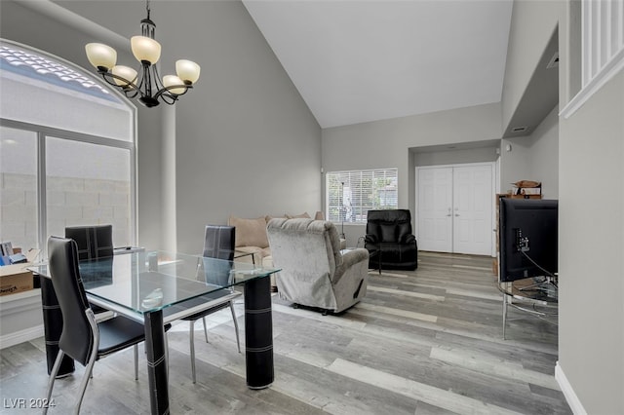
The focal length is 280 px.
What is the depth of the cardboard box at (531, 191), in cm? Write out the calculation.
Endpoints: (520, 191), (541, 191)
Actual size ≈ 30.3 cm
Size in pixels = 541 - 520 = 21 px
Distance from the camera = focal length · actual size / size in pixels = 280 · 30.3 / 21 = 404.0 cm
